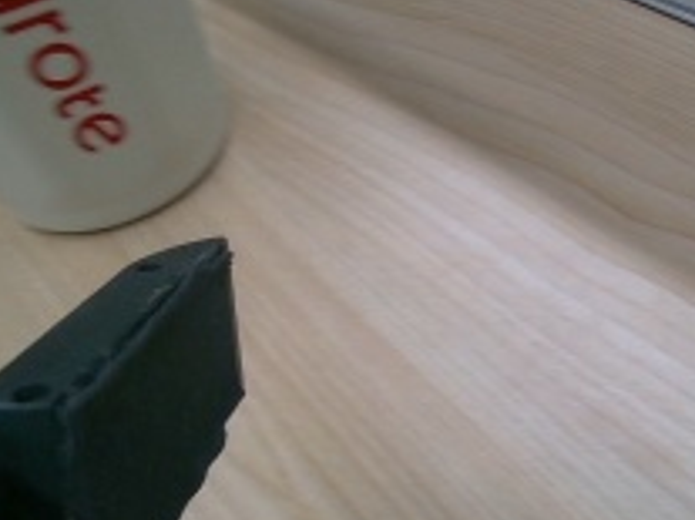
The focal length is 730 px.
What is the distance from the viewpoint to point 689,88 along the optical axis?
21.4cm

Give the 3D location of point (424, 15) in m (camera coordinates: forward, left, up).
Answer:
(0.263, -0.029, 0.090)

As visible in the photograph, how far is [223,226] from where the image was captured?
0.214 meters

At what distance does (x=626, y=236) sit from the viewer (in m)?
0.184

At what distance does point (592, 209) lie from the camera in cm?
19.1

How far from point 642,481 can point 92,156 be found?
15.4 centimetres

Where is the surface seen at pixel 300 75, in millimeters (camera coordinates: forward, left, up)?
(253, 15, 63)

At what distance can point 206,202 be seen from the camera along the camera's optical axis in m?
0.221

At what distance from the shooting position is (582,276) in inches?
7.04

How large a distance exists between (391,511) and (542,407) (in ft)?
0.128

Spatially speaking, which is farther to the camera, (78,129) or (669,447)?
(78,129)

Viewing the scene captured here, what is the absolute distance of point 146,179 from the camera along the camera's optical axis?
0.212 meters

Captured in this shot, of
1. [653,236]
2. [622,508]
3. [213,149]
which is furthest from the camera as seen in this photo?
[213,149]

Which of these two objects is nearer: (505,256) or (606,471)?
(606,471)

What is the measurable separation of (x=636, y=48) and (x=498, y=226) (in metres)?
0.091

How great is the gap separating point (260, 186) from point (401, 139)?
0.145 feet

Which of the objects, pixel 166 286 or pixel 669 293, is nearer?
pixel 166 286

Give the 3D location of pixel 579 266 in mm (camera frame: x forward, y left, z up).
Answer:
(181, -59, -2)

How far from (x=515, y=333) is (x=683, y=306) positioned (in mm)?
42

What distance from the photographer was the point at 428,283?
18.7 cm

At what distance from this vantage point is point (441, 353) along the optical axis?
0.174m

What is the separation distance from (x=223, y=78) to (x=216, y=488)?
14.6 centimetres

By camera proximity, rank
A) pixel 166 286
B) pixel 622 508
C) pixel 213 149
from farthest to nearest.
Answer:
1. pixel 213 149
2. pixel 622 508
3. pixel 166 286
